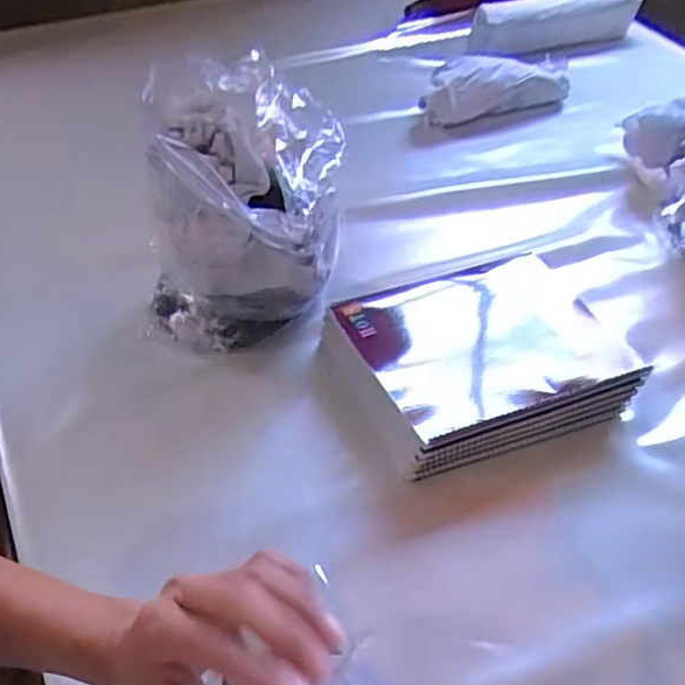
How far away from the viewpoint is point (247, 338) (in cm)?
69.9

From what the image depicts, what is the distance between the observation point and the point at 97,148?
102.5cm

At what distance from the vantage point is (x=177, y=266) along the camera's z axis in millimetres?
646

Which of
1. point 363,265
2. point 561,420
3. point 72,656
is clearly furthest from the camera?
point 363,265

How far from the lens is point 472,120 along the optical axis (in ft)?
3.62

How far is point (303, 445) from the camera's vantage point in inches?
26.91

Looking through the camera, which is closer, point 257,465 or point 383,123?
point 257,465

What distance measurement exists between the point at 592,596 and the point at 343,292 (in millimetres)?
430

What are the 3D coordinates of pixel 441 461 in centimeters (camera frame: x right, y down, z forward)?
(8.8, 11.4, 60.9)

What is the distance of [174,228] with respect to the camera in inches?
24.12

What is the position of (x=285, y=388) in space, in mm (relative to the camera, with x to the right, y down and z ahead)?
(-63, 53, 691)

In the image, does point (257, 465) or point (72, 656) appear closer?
point (72, 656)

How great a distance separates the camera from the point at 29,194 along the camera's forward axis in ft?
3.76

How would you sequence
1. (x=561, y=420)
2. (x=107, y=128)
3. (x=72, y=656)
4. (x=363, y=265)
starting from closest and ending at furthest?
(x=72, y=656) < (x=561, y=420) < (x=363, y=265) < (x=107, y=128)

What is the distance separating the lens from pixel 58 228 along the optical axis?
112.1 centimetres

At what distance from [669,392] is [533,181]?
1.226ft

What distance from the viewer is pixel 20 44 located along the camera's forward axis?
1.18 metres

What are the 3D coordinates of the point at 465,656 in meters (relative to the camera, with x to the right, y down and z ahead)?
(0.096, 0.246, 0.486)

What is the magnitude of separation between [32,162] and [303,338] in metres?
0.70

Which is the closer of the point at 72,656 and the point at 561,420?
the point at 72,656

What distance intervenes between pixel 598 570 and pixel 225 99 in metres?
0.52

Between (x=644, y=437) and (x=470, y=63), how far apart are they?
2.142 ft

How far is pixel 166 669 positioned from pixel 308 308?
49.6 centimetres
